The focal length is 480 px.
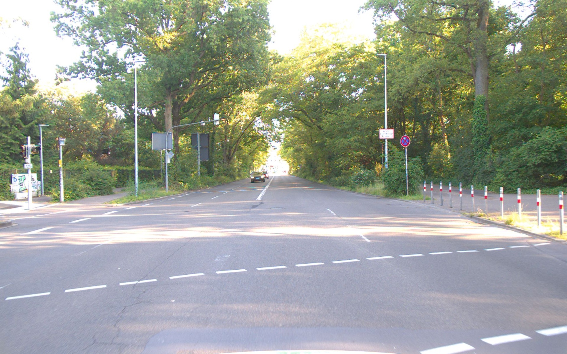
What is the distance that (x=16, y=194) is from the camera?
28.8 metres

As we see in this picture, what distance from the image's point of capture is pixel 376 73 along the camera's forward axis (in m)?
43.6

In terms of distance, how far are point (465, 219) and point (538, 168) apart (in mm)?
13343

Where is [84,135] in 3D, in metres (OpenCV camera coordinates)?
(-26.46, -4.78, 62.04)

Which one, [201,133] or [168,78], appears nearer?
[168,78]

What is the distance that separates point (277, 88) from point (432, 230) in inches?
1696

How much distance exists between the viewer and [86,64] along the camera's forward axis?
42990 millimetres

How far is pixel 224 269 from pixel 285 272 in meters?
1.01

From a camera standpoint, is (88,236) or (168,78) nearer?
(88,236)

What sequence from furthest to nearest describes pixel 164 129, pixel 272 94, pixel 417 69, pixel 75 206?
pixel 272 94, pixel 164 129, pixel 417 69, pixel 75 206

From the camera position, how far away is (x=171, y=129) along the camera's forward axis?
1430 inches

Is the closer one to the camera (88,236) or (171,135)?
(88,236)

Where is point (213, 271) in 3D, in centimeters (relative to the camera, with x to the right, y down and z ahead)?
(-118, 148, 759)

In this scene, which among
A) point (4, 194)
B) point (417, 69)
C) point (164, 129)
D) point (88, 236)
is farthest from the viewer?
point (164, 129)

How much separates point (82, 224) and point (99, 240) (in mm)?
4562

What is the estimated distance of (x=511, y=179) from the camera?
27041 millimetres

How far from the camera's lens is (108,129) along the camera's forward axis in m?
60.6

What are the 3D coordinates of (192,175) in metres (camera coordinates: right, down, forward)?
(-9.23, 0.13, 46.10)

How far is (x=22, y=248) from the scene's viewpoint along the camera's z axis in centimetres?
1118

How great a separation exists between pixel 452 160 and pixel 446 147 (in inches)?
264

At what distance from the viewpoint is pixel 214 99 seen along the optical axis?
44.1 m

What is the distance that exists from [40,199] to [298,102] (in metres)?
31.3

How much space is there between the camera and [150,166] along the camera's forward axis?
66.3 meters
